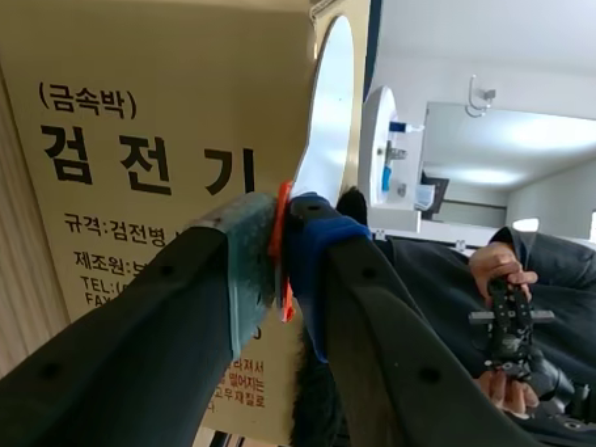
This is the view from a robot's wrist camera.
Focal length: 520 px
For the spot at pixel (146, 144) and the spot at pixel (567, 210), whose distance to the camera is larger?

spot at pixel (567, 210)

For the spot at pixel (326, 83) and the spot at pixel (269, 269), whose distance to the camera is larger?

spot at pixel (326, 83)

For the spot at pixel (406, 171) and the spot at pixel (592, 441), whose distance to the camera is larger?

spot at pixel (406, 171)

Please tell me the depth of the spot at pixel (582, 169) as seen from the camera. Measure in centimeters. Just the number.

256.1

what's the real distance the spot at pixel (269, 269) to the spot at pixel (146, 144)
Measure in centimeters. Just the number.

7.0

